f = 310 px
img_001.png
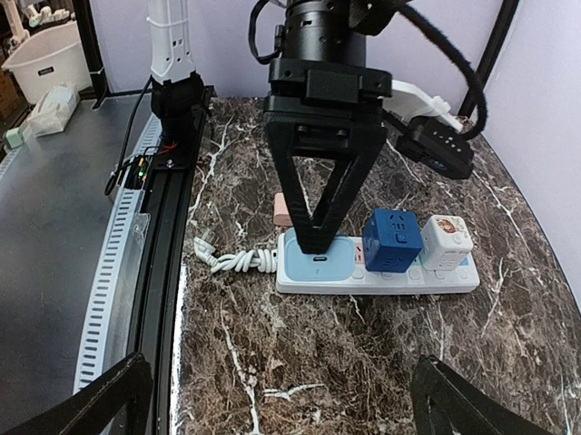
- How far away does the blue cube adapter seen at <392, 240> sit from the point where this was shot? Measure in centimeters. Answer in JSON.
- {"answer_cm": 35.2}
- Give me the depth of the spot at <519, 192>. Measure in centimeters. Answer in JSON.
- {"answer_cm": 57.4}
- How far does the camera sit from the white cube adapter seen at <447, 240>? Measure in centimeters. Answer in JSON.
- {"answer_cm": 35.8}
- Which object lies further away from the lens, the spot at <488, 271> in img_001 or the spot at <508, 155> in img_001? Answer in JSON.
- {"answer": "spot at <508, 155> in img_001"}
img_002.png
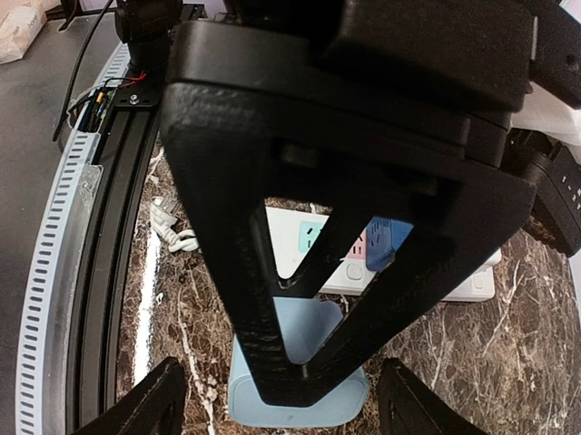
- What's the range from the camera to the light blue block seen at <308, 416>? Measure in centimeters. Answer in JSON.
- {"answer_cm": 8.5}
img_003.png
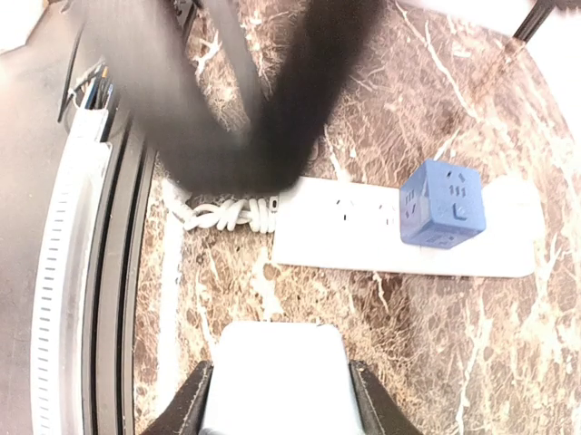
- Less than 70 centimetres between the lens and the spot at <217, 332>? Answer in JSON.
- {"answer": true}
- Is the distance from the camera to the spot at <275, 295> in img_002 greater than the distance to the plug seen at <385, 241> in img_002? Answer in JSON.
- {"answer": false}
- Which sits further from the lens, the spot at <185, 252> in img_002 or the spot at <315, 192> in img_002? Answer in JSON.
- {"answer": "spot at <185, 252> in img_002"}
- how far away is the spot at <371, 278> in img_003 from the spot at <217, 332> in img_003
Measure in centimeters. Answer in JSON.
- {"answer_cm": 15.4}
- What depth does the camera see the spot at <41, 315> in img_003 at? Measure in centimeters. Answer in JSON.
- {"answer_cm": 24.9}
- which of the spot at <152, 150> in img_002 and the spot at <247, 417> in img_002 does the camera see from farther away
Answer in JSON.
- {"answer": "spot at <152, 150> in img_002"}
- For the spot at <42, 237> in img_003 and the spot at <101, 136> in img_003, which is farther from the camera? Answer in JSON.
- {"answer": "spot at <101, 136> in img_003"}
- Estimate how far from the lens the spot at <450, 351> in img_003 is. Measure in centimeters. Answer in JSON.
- {"answer_cm": 27.1}
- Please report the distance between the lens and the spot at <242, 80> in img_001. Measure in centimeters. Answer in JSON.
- {"answer_cm": 71.8}
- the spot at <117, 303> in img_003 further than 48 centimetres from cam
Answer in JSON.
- {"answer": false}
